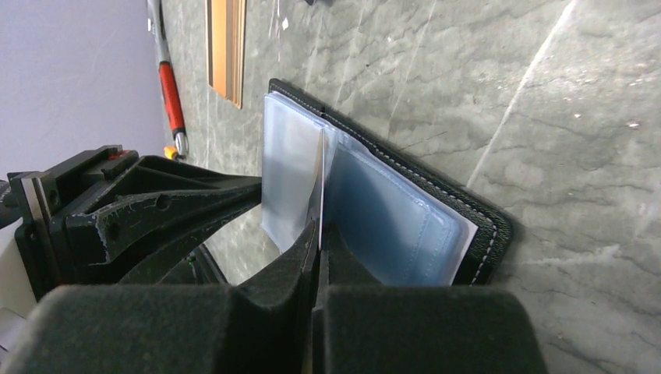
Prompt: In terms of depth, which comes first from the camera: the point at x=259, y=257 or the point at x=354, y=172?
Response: The point at x=354, y=172

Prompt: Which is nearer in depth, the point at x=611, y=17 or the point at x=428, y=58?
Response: The point at x=611, y=17

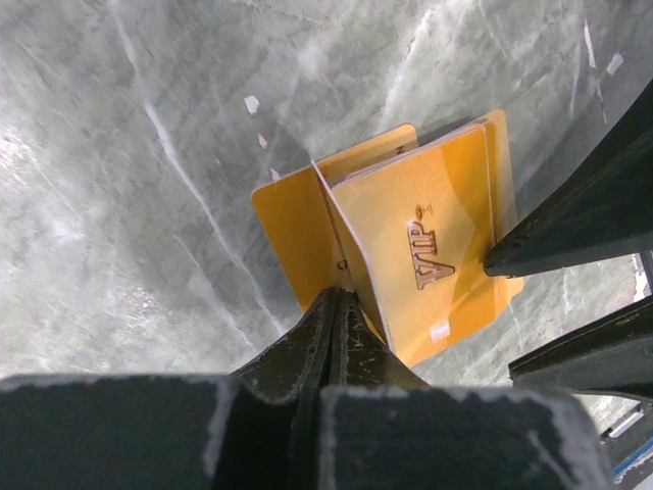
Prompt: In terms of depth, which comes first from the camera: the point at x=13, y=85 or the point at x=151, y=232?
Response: The point at x=13, y=85

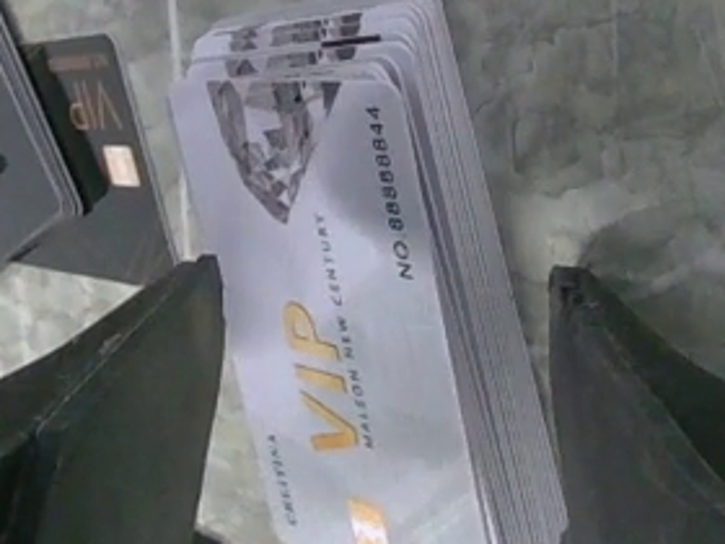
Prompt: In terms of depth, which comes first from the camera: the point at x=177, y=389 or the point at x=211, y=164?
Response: The point at x=177, y=389

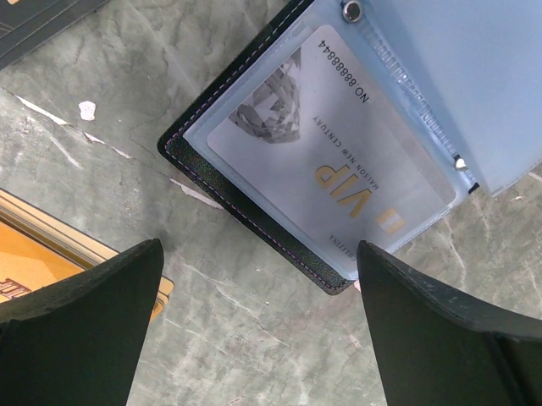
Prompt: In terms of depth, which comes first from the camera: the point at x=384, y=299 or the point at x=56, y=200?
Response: The point at x=384, y=299

